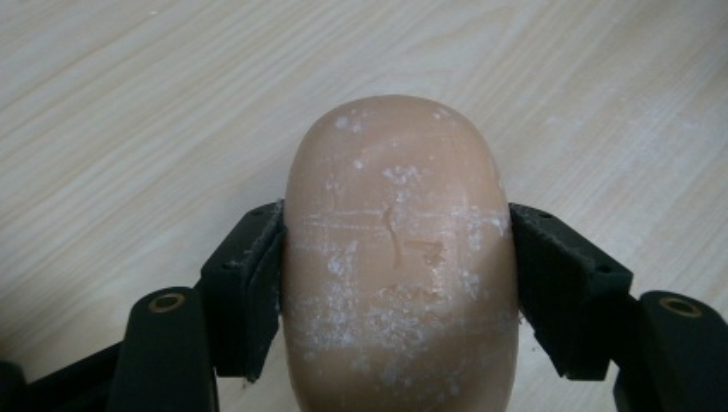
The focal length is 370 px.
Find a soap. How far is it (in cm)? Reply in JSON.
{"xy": [400, 299], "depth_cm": 7.4}
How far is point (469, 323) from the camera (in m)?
0.075
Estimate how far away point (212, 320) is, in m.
0.070
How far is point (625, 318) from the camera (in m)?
0.068
